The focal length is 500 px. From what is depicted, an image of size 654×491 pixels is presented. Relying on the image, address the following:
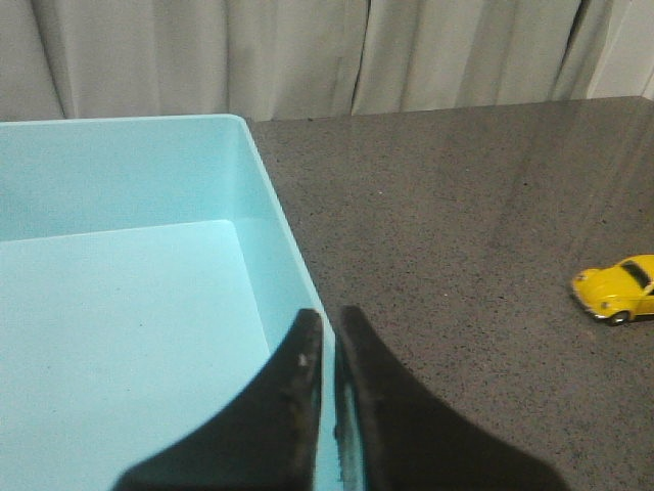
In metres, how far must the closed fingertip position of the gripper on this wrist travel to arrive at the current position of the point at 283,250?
0.180

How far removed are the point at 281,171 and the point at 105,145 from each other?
204mm

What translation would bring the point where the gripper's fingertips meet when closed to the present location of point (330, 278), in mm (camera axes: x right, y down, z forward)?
(3, 12, 302)

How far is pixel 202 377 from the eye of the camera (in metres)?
0.325

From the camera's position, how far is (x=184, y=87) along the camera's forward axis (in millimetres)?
588

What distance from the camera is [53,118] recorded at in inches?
22.11

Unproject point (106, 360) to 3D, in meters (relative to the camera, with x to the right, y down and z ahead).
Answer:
(-0.143, 0.088, 0.329)

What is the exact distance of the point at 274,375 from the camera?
0.080 metres

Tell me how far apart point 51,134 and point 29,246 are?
0.097 metres

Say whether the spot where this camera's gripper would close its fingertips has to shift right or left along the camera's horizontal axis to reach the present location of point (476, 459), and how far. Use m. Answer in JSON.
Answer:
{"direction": "right", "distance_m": 0.018}

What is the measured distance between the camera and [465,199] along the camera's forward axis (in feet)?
1.784

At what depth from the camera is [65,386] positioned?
1.027ft

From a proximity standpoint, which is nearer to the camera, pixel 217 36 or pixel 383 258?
pixel 383 258

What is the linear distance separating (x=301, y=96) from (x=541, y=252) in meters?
0.339

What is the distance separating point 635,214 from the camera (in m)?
0.556

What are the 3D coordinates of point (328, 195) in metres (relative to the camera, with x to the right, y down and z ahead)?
(0.001, -0.030, 0.522)

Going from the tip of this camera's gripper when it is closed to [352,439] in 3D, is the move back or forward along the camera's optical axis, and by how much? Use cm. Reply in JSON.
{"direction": "back", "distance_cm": 3.0}

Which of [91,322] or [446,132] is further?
[446,132]

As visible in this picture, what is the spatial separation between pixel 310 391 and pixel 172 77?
0.562m

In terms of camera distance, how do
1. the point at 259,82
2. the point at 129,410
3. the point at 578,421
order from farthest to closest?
the point at 259,82, the point at 578,421, the point at 129,410

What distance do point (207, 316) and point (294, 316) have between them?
0.358 ft

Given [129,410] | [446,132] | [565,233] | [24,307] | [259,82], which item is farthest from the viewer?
[446,132]

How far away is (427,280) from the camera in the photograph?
43.0 cm

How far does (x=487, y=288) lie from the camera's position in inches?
16.94

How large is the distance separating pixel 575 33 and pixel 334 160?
1.468 ft

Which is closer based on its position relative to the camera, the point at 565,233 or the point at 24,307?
the point at 24,307

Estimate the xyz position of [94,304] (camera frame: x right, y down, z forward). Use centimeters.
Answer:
(-16.8, 5.7, 36.5)
